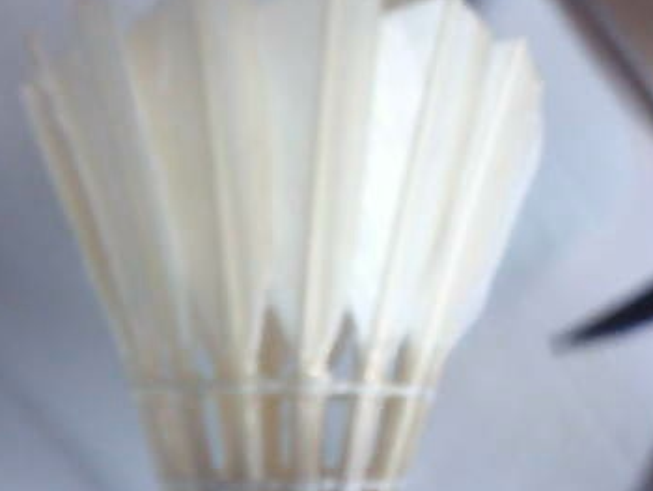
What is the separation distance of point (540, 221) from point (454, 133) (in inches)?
10.66

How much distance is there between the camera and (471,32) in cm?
9.8

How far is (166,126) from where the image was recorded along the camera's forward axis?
89 millimetres

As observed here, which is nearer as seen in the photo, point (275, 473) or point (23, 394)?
point (275, 473)

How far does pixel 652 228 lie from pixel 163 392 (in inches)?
18.80

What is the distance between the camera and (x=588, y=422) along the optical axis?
41.8cm

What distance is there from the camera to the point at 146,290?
0.301ft

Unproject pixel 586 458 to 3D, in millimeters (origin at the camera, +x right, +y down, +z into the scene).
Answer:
(129, 105, 408)

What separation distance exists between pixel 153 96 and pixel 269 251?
2.0 centimetres

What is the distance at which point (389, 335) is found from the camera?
0.297 ft

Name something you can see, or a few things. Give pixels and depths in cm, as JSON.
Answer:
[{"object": "feather cone", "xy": [293, 262], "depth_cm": 8.7}]

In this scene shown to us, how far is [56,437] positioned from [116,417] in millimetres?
16

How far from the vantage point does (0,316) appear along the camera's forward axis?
0.211m

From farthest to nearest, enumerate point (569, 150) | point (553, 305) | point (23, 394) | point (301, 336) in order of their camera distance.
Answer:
point (553, 305) → point (569, 150) → point (23, 394) → point (301, 336)

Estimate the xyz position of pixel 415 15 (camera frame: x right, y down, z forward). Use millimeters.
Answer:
(10, -24, 93)

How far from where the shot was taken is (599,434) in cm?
42.1

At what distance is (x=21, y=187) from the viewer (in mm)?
228

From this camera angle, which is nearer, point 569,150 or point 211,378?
point 211,378
